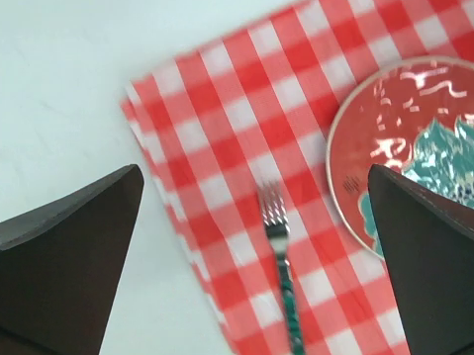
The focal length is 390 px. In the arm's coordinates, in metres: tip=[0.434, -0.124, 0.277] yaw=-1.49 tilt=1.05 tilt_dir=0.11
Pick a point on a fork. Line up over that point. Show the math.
Fork: pixel (269, 195)
Going straight down, the gripper lands at: (270, 187)
Gap right in the image: about -0.001 m
Gap up in the image: about -0.009 m
Image right, in the arm's axes = (cos(yaw), sin(yaw)) = (cos(-1.49), sin(-1.49)) = (0.081, -0.997)
Image up, in the arm's axes = (-sin(yaw), cos(yaw)) = (0.997, 0.081)
Move = gap right * image right + gap up * image up = -0.001 * (0.081, -0.997) + (-0.009) * (0.997, 0.081) = (-0.009, 0.000) m
Goal = tip + move = (0.434, -0.124) + (-0.009, 0.000) = (0.425, -0.124) m
Distance to move = sqrt((-0.009)^2 + 0.000^2) = 0.009 m
Lined up before moving (within 0.02 m)? 0.009 < 0.02, so yes
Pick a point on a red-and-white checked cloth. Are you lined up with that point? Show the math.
Red-and-white checked cloth: pixel (237, 114)
Going straight down, the gripper lands at: (270, 187)
Gap right in the image: about -0.035 m
Gap up in the image: about 0.077 m
Image right, in the arm's axes = (cos(yaw), sin(yaw)) = (cos(-1.49), sin(-1.49)) = (0.081, -0.997)
Image up, in the arm's axes = (-sin(yaw), cos(yaw)) = (0.997, 0.081)
Move = gap right * image right + gap up * image up = -0.035 * (0.081, -0.997) + 0.077 * (0.997, 0.081) = (0.074, 0.041) m
Goal = tip + move = (0.434, -0.124) + (0.074, 0.041) = (0.508, -0.083) m
Distance to move = sqrt(0.074^2 + 0.041^2) = 0.085 m
Lined up (within 0.02 m)? 0.085 >= 0.02, so no
